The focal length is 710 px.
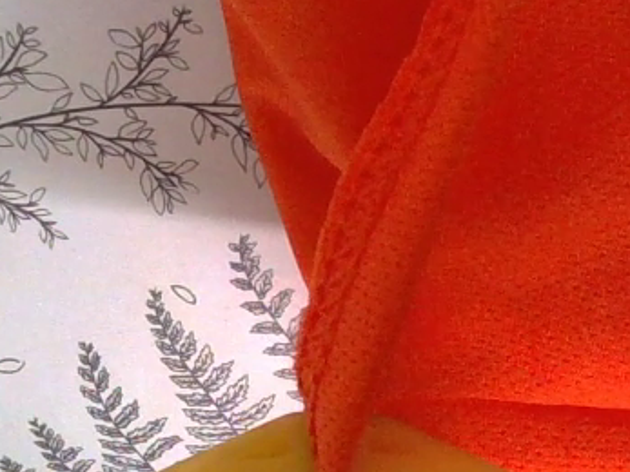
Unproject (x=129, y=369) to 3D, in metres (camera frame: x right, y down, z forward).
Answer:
(-0.035, 0.025, 0.137)

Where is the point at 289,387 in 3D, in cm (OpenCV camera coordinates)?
(-0.5, 2.9, 13.6)

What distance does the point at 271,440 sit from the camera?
8.4cm

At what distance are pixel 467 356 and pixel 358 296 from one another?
1.46 inches

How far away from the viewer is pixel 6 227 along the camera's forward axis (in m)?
0.13

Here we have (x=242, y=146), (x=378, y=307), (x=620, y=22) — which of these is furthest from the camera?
(x=242, y=146)

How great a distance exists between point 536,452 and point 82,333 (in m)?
0.08

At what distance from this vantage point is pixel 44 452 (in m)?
0.14

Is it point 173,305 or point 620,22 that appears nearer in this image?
point 620,22

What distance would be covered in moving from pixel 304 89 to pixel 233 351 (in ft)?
0.19

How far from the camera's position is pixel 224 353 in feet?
0.44

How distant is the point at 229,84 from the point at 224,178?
0.02 meters

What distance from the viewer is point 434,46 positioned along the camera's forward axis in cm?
8.2

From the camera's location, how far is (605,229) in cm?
10.1

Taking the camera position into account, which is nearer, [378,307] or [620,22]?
[378,307]

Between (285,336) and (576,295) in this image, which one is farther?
(285,336)

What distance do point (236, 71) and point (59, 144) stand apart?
35 millimetres

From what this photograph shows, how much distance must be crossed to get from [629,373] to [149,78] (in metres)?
0.09

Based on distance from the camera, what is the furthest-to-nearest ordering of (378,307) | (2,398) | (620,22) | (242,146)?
(2,398), (242,146), (620,22), (378,307)

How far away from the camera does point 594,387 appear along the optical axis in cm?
10.9

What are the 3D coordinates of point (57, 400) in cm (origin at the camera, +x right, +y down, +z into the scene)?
(-5.0, 3.2, 14.0)

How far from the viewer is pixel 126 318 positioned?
13.3 centimetres

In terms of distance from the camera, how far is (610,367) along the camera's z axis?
0.11 metres
